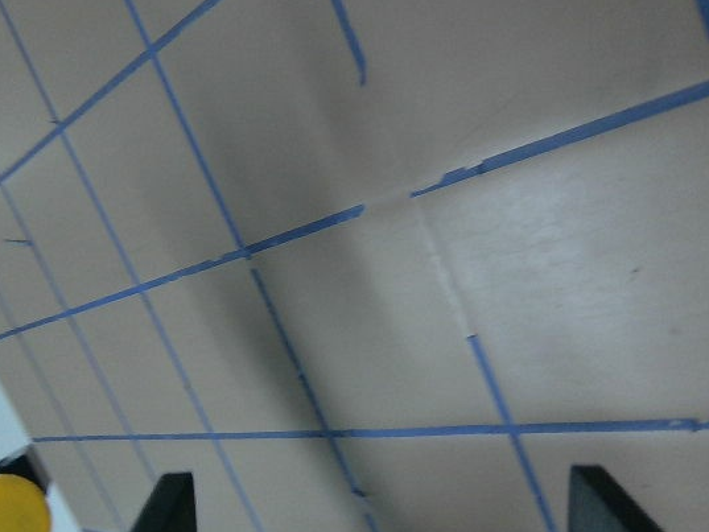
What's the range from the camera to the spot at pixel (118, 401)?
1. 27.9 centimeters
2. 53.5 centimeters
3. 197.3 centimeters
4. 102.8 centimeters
4
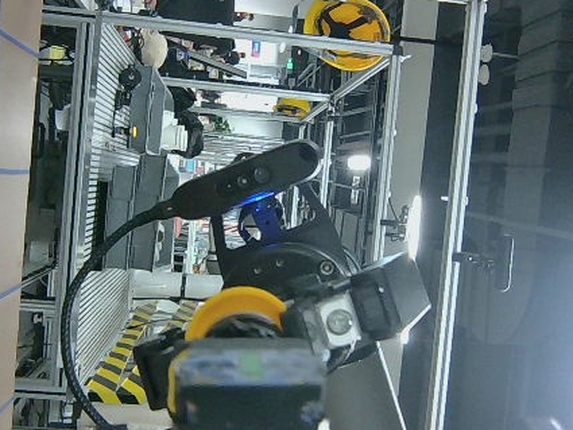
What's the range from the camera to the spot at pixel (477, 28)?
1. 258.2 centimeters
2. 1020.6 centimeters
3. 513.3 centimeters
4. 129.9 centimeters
4
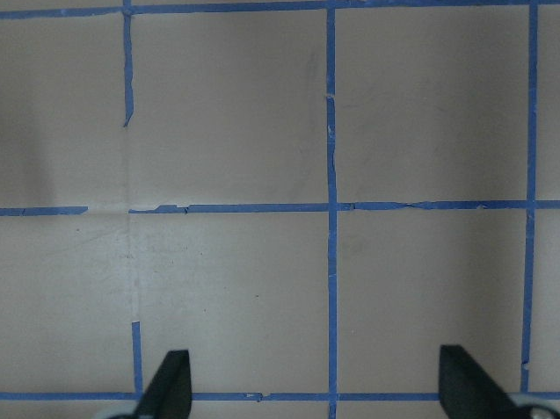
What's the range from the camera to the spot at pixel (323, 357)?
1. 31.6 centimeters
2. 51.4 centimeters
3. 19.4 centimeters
2
